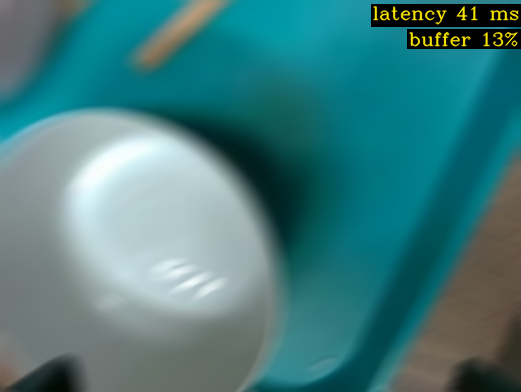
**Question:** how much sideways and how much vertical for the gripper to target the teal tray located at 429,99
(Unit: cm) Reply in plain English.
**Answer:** For the TCP to aim directly at the teal tray located at 429,99, the required in-plane correction is 5.9 cm right and 2.4 cm up.

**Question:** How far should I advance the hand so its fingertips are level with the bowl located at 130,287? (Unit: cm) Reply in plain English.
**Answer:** The axial distance from the jaws to the bowl located at 130,287 is 11.5 cm.

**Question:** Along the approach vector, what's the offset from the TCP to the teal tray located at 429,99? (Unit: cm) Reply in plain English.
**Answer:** Moving straight along its axis, the tool tip reaches the level of the teal tray located at 429,99 after 11.4 cm.

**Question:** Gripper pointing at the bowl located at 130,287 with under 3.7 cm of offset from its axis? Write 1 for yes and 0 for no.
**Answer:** 0

